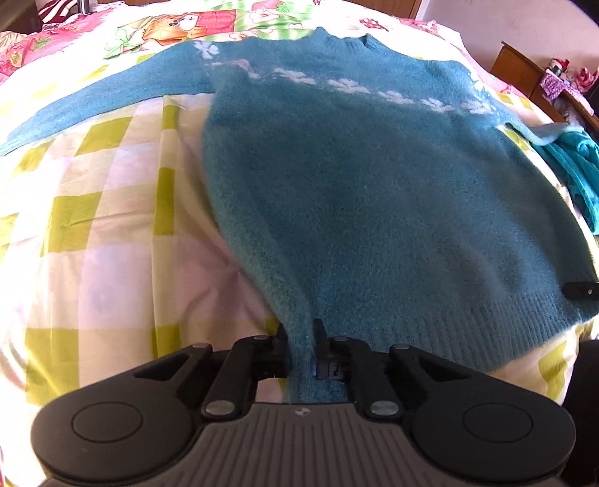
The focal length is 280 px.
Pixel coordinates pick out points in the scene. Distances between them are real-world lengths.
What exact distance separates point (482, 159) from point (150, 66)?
39.5cm

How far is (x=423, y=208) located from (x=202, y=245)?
0.145 meters

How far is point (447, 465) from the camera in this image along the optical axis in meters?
0.037

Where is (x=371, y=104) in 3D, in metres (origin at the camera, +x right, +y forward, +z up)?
(0.072, 0.249, 0.160)

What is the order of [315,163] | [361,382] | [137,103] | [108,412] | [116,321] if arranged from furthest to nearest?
[137,103]
[315,163]
[116,321]
[361,382]
[108,412]

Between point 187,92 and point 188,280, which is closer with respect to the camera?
point 188,280

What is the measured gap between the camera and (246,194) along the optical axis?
0.517 feet

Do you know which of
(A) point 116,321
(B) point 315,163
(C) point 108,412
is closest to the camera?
(C) point 108,412

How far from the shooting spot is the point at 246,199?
6.11 inches

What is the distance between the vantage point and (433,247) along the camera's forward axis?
0.527 ft

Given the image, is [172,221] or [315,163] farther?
[315,163]

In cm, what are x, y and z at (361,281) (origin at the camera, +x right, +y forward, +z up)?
(3.1, 14.4, -1.1)

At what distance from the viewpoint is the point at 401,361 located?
7.9cm

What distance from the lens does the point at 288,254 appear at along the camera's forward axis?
5.63 inches

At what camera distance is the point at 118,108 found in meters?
0.213

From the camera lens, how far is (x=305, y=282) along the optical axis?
0.138m

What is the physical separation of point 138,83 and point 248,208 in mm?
235

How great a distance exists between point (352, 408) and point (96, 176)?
234 millimetres

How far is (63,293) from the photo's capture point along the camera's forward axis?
0.428ft

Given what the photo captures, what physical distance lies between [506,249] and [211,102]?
28.0cm

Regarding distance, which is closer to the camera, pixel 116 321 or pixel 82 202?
pixel 116 321

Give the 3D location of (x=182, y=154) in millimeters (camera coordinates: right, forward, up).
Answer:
(-88, 185, 79)

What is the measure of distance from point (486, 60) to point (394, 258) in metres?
1.855
